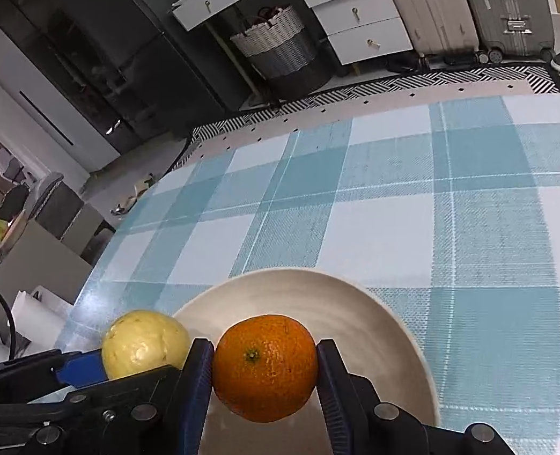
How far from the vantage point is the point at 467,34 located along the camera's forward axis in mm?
1023

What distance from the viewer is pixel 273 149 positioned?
0.35 metres

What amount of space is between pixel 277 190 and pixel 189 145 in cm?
182.5

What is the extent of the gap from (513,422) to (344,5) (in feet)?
4.89

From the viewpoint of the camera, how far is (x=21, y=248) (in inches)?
35.35

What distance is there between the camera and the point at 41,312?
46.2 cm

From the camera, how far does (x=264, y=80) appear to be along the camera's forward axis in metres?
1.75

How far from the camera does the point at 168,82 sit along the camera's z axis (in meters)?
1.78

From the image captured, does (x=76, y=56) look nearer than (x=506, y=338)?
No

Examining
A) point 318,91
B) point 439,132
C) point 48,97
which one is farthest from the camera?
point 48,97

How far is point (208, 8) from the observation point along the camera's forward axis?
51.58 inches

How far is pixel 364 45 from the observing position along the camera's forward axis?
1291 mm

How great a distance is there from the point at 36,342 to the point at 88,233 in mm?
1196

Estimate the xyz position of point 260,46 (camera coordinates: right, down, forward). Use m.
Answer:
(-0.082, -0.873, 1.414)

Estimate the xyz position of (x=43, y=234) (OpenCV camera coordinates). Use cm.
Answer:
(-85.4, -0.3, 97.6)

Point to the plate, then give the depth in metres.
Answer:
[388, 328], 0.135 metres

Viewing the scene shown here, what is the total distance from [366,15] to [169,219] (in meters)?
1.30

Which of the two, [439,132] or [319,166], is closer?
[439,132]
